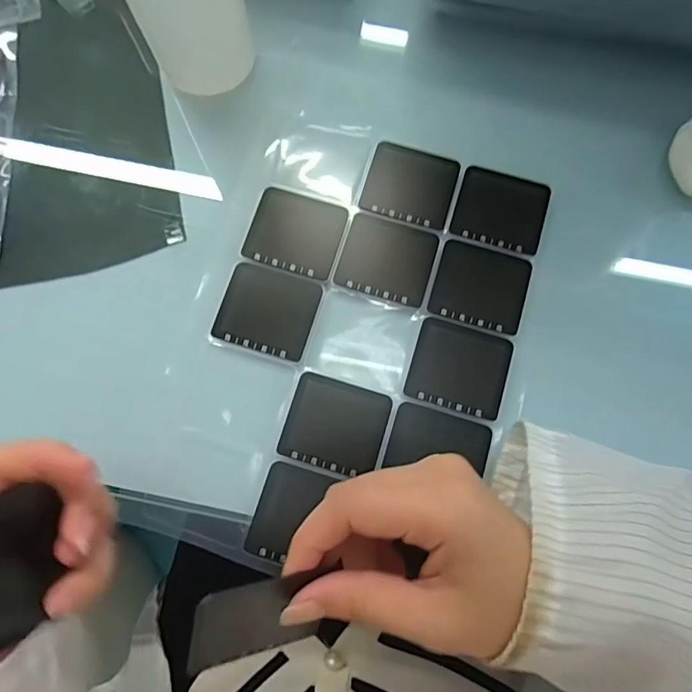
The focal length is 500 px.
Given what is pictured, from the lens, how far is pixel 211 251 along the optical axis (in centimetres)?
31.0

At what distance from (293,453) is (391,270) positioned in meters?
0.12

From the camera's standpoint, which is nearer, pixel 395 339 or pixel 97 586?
pixel 97 586

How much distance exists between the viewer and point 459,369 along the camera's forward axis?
29.2 centimetres

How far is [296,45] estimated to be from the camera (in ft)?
1.12

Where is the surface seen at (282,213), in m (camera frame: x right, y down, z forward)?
(-0.040, -0.083, 0.313)

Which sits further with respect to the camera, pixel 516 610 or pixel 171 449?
pixel 171 449

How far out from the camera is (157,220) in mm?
315

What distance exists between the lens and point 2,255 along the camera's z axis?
309 millimetres

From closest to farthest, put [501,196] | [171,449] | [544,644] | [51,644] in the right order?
[544,644] < [51,644] < [171,449] < [501,196]

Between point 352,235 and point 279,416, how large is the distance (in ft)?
0.39

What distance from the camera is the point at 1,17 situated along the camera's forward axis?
0.33 metres

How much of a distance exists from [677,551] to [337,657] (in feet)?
0.75

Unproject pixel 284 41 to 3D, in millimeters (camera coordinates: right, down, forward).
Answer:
(-41, -207, 338)

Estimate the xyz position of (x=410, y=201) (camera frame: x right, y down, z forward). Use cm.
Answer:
(4.1, -9.2, 31.4)

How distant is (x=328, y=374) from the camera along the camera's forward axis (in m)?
0.29

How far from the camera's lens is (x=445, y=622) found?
0.19m

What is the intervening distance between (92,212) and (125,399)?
11.9 cm

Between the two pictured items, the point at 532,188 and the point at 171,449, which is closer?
the point at 171,449

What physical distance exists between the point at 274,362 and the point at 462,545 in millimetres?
155

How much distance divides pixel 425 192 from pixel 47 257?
23.8cm

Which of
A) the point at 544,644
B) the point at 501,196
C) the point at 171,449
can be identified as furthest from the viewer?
the point at 501,196

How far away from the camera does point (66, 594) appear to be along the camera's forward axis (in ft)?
0.73
